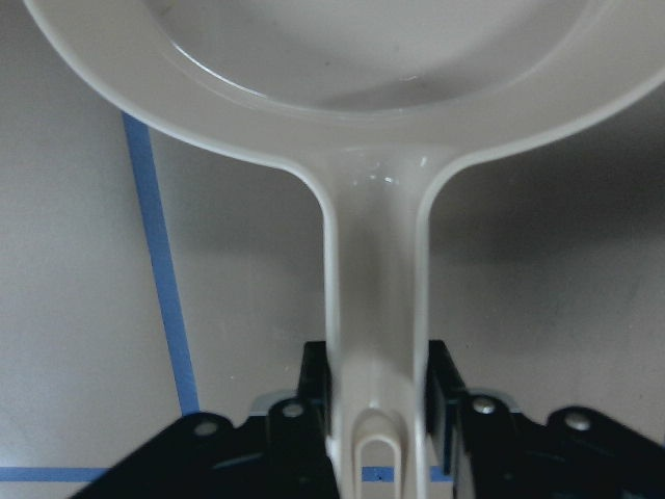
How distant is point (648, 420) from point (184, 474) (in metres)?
0.234

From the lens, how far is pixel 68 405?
0.814 ft

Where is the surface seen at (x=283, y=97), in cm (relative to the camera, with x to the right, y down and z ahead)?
(-2.3, -5.9, 19.1)

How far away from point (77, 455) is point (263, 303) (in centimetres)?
13.9

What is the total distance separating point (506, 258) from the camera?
21.3 cm

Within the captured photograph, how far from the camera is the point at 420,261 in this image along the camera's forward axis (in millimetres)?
148

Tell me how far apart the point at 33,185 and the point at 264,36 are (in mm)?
121

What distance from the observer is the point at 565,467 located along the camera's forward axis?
0.099 meters

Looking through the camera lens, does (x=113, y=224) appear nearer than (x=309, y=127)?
No

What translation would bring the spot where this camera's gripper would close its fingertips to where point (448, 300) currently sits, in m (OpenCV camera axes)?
(0.037, -0.015, 0.062)

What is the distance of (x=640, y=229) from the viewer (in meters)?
0.206

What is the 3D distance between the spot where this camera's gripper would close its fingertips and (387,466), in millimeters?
106

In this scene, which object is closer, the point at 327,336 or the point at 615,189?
the point at 327,336

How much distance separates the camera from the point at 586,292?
217 mm

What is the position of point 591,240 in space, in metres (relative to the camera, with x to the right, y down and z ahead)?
(0.108, -0.003, 0.209)

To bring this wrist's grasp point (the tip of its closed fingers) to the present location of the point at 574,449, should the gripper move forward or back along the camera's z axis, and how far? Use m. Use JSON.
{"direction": "back", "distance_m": 0.060}

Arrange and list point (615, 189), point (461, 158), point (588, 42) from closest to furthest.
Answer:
point (461, 158)
point (588, 42)
point (615, 189)

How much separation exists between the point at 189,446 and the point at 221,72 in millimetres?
141

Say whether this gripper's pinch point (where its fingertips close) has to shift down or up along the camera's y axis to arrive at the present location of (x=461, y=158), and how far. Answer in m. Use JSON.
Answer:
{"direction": "up", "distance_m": 0.064}

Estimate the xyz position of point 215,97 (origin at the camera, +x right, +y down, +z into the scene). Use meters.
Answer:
(-0.048, -0.057, 0.185)

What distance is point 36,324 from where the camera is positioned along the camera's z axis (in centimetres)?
23.4

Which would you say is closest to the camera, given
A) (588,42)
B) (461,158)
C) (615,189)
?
(461,158)

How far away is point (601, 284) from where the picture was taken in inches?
8.47

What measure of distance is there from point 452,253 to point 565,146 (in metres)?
0.063

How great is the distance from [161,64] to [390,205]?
0.323 feet

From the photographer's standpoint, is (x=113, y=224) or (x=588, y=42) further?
(x=113, y=224)

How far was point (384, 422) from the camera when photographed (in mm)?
155
